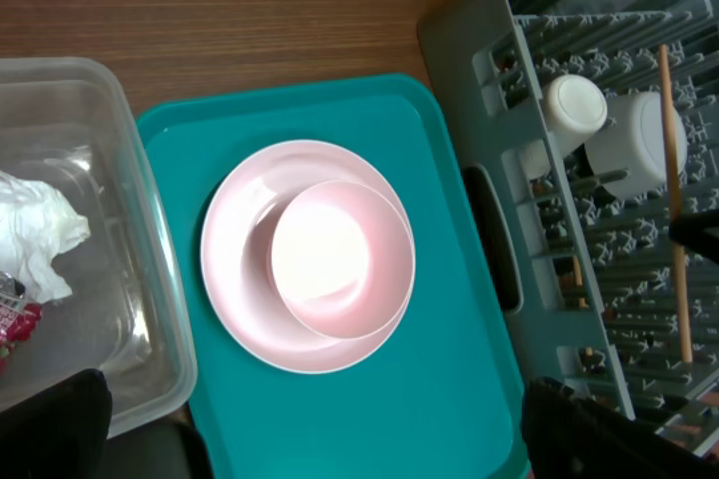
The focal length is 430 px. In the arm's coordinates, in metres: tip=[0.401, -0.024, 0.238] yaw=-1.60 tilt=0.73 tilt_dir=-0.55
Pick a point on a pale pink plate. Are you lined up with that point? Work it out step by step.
Pale pink plate: at (300, 164)
Going straight down, the gripper lands at: (202, 345)
Offset right in the image ~ 0.088 m
Offset up in the image ~ 0.139 m
Image right, in the arm's axes = (cos(yaw), sin(yaw)) = (cos(-1.60), sin(-1.60)) = (-0.029, -1.000)
Image up, in the arm's axes = (-sin(yaw), cos(yaw)) = (1.000, -0.029)
Move = offset right * image right + offset up * image up = 0.088 * (-0.029, -1.000) + 0.139 * (1.000, -0.029) = (0.136, -0.092) m
Target = tip + move = (0.401, -0.024) + (0.136, -0.092) = (0.537, -0.116) m
Distance to move = sqrt(0.136**2 + (-0.092)**2) = 0.164 m
Lined up (within 0.02 m)? 0.164 >= 0.02, so no
